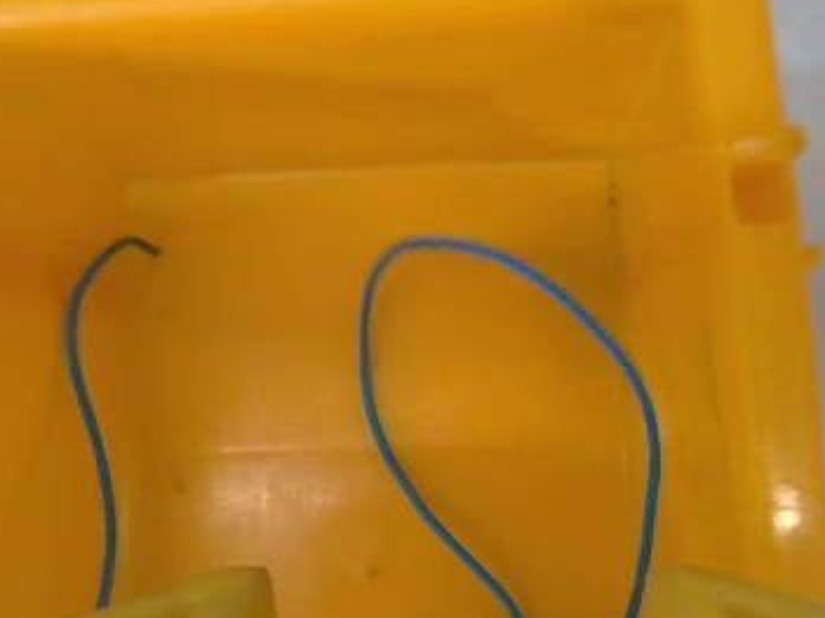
Prompt: Do you have the yellow bin in sight? Yes or no?
Response: Yes.

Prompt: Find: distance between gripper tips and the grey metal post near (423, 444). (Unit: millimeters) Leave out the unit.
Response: Not in this picture.

